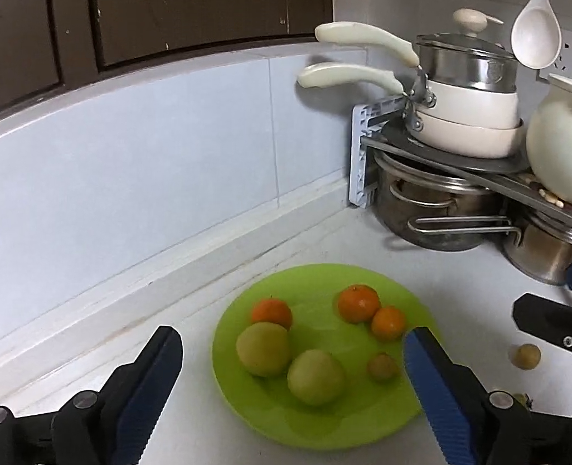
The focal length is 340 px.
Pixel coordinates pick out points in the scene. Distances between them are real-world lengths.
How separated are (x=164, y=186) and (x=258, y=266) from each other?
0.166 metres

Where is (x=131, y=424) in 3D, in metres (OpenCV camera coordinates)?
(-0.038, 0.047, 0.068)

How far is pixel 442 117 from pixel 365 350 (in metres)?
0.290

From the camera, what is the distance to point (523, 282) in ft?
1.237

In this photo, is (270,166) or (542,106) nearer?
(542,106)

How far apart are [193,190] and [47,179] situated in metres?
0.163

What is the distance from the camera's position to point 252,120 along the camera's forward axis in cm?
38.5

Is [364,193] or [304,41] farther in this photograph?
[364,193]

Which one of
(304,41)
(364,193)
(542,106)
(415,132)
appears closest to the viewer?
(542,106)

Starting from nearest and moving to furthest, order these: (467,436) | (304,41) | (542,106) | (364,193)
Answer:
1. (467,436)
2. (542,106)
3. (304,41)
4. (364,193)

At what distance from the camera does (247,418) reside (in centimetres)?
25.0

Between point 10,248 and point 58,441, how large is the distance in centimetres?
28.7

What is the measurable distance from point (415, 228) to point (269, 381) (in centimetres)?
22.7

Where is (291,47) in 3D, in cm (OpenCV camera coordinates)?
(0.7, -25.0, 41.5)

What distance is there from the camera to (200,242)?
40.2cm

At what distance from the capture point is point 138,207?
33.2 cm

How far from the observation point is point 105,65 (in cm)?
30.0

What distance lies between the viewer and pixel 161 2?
0.303 metres

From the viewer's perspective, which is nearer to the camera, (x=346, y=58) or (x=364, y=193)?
(x=346, y=58)

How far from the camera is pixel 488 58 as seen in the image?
321 millimetres

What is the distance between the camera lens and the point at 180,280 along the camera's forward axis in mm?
387

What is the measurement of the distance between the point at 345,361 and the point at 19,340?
348 millimetres

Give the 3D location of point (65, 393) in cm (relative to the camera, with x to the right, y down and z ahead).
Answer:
(-23.7, 17.0, 28.0)
